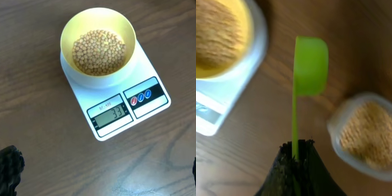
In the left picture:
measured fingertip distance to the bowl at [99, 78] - 19.2 centimetres
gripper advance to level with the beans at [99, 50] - 25.0 centimetres
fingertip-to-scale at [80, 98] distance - 23.6 centimetres
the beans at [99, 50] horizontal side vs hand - left
